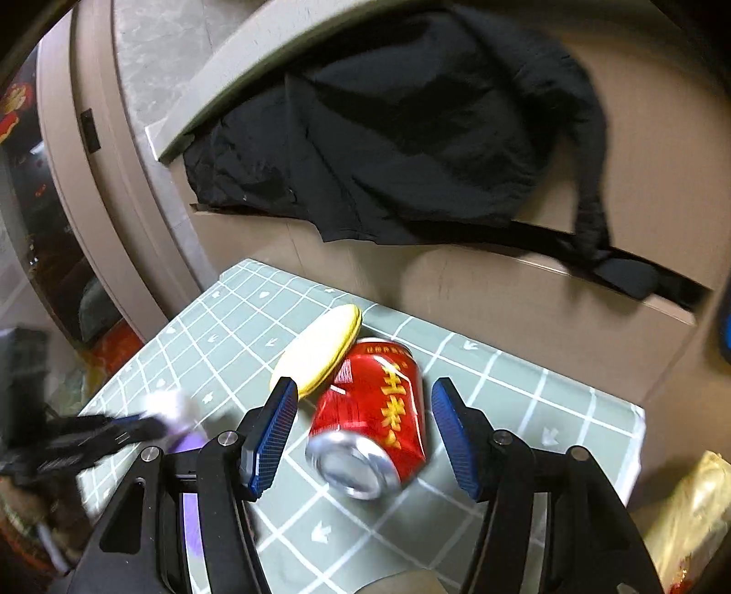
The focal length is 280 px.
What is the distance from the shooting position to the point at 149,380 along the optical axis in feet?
0.98

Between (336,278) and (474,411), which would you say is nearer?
(474,411)

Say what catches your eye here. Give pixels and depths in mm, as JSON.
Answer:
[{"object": "green grid mat", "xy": [526, 411], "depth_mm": 179}]

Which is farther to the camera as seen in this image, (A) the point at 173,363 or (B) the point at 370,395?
(A) the point at 173,363

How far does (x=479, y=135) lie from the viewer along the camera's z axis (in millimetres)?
129

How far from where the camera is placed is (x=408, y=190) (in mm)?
187

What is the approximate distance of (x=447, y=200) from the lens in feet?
0.56

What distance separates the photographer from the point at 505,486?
0.177ft

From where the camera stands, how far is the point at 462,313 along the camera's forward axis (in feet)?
0.80

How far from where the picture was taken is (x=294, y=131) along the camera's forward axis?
0.20 meters

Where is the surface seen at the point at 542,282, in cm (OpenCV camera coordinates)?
(12.7, -2.0, 17.0)

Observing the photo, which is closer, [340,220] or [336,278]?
[340,220]

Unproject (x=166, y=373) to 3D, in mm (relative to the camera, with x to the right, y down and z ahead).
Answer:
(-265, 86, 303)

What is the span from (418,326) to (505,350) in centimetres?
8.8

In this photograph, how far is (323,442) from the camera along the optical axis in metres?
0.15

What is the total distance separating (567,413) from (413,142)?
22.8cm

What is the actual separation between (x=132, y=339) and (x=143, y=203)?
97.7cm

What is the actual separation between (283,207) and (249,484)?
29.5cm
